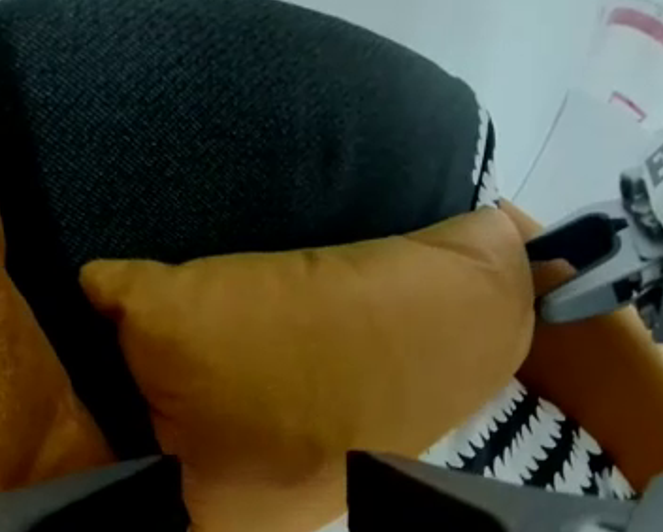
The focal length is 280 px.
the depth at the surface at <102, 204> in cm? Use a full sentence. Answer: The surface at <102, 204> appears at a camera distance of 11.1 centimetres.
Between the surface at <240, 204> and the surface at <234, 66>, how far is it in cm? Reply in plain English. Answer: Straight-line distance, the surface at <234, 66> to the surface at <240, 204>: 7.8 centimetres.
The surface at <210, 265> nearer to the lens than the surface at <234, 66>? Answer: yep
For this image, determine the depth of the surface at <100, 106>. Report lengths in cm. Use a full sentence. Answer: The depth of the surface at <100, 106> is 10.0 centimetres.
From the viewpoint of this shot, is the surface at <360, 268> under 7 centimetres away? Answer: nope
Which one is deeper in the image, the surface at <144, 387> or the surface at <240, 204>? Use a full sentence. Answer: From the camera's viewpoint, the farther of the surface at <240, 204> and the surface at <144, 387> is the surface at <240, 204>.
